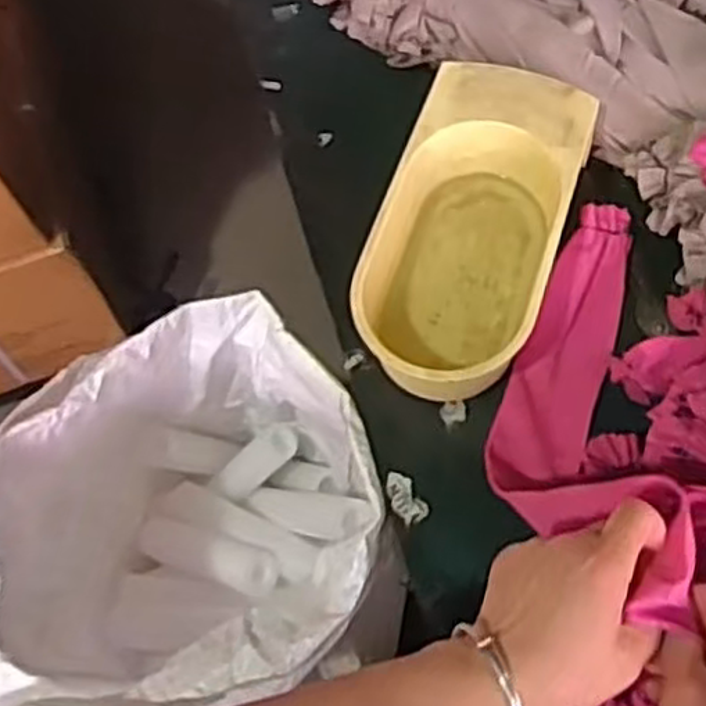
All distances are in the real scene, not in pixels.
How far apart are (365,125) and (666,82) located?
0.28m

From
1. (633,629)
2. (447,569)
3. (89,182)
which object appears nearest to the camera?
(633,629)

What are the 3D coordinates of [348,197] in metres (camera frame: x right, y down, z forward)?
(-0.003, -0.147, 0.881)

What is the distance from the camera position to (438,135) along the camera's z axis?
0.75 meters

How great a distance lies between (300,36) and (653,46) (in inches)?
13.22

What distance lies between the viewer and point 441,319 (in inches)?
30.79

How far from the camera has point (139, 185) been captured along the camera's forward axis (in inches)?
60.26

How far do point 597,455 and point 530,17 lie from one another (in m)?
0.39

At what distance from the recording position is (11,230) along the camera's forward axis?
1.08m

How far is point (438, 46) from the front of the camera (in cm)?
85.0

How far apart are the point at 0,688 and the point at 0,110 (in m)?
0.61

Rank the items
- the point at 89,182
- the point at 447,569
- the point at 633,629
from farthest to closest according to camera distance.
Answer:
the point at 89,182, the point at 447,569, the point at 633,629

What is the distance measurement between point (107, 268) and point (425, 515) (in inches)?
33.09

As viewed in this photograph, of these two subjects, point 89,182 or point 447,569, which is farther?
point 89,182

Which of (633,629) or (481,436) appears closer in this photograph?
(633,629)

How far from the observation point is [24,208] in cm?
105.7

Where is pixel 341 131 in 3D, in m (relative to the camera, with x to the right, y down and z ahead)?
(-0.010, -0.210, 0.879)

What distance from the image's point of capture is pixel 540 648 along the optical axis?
1.536ft

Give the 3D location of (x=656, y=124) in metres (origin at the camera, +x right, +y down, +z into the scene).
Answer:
(0.259, -0.195, 0.766)

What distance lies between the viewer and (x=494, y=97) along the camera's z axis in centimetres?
76.8

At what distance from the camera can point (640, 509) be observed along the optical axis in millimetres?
498

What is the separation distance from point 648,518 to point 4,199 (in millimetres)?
790
